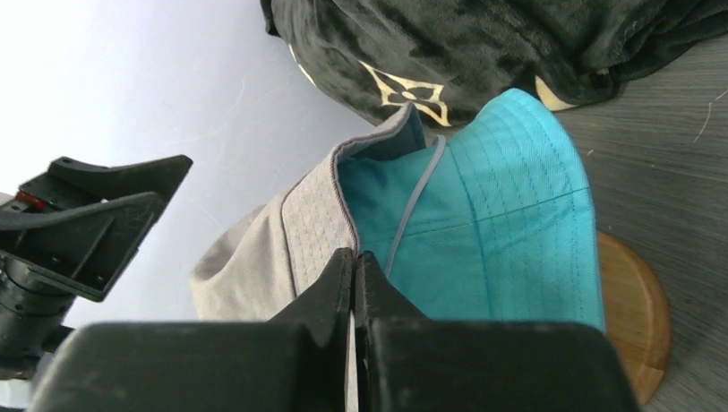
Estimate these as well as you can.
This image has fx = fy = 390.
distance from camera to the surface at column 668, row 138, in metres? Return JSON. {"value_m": 0.288}
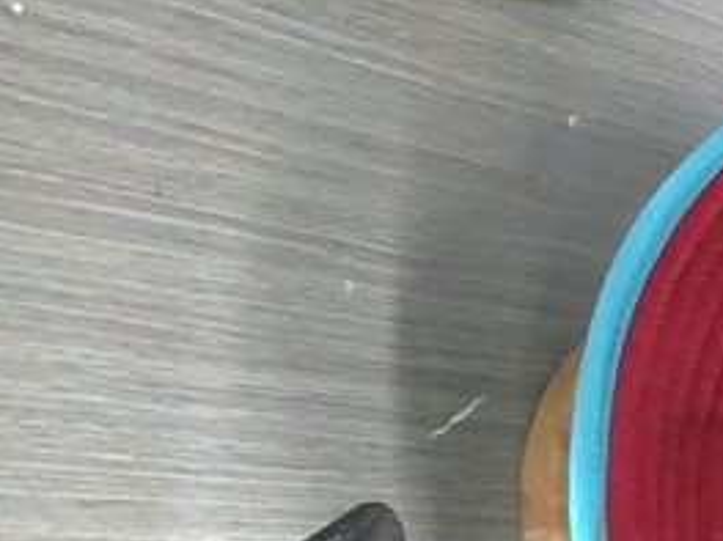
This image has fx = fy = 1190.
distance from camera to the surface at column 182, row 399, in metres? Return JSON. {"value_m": 0.369}
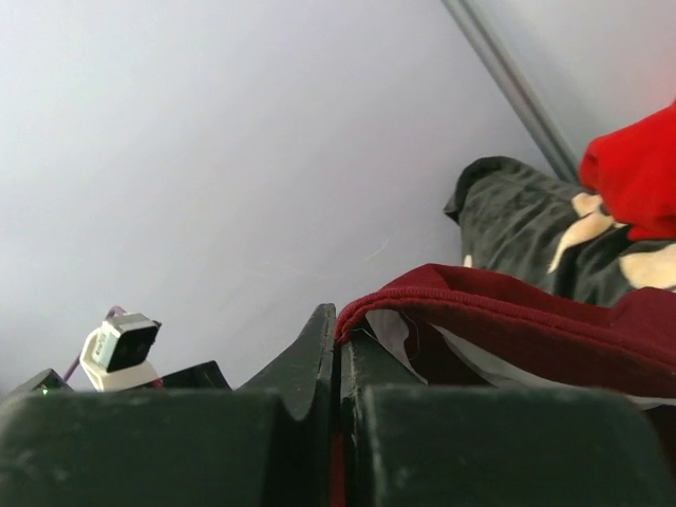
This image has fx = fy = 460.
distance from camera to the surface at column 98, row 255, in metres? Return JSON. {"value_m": 0.747}
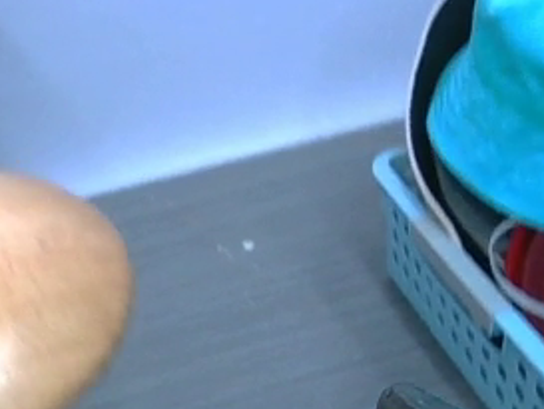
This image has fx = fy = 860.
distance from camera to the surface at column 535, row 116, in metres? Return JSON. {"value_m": 0.417}
